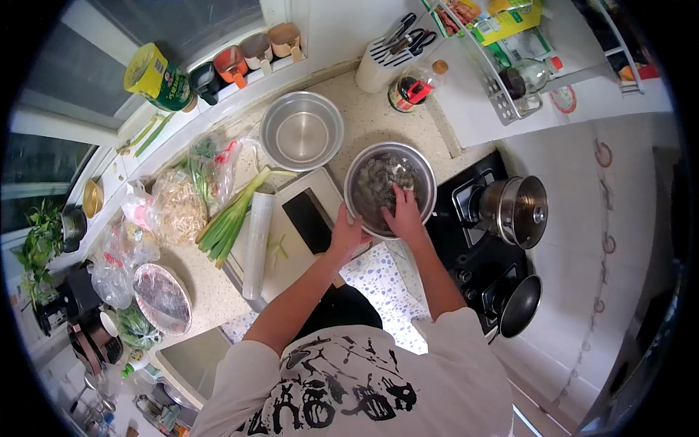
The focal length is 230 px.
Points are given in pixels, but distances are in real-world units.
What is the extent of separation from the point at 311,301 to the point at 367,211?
285 millimetres

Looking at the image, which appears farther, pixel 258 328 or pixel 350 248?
pixel 350 248

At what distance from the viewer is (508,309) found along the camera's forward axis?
0.717 metres

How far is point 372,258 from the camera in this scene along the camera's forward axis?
151.9 centimetres

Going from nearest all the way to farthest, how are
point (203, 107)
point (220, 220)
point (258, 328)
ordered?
point (258, 328) < point (203, 107) < point (220, 220)

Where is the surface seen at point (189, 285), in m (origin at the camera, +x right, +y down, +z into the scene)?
(-0.516, 0.241, 0.600)

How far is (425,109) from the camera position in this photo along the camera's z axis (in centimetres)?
66.4

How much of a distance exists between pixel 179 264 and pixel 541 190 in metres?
1.258

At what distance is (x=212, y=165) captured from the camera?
0.518 metres

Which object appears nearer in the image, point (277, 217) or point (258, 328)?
point (258, 328)

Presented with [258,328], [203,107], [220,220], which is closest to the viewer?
[258,328]

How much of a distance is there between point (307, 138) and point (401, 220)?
354mm

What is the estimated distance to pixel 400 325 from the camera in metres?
1.570

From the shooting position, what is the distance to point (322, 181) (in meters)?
0.624

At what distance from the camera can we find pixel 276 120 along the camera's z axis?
0.571 m

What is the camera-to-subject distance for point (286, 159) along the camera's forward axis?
0.604 m

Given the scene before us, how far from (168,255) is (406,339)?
174.9cm

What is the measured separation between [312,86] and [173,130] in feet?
1.402

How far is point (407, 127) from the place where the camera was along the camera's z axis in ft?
2.163

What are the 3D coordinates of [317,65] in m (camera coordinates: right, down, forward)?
(-0.074, -0.416, 0.533)

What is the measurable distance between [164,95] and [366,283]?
1508 mm

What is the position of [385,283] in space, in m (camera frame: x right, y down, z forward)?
(0.299, 0.495, 1.530)
